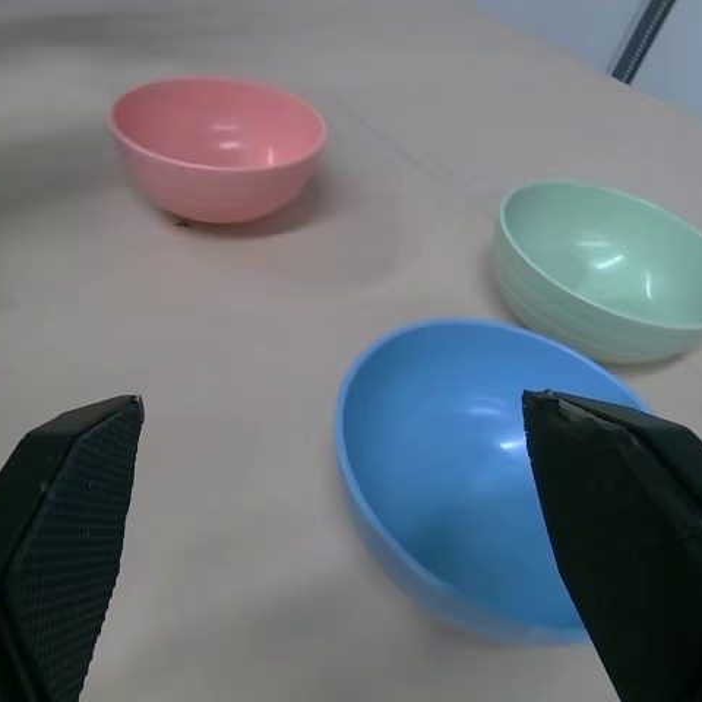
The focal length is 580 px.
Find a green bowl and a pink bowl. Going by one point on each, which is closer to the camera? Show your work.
Green bowl: pixel (603, 271), depth ~ 35.9 cm
Pink bowl: pixel (223, 149), depth ~ 41.0 cm
Depths: 35.9 < 41.0
Closer to the camera: green bowl
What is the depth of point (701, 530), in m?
0.060
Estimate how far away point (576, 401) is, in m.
0.088
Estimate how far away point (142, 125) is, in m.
0.373
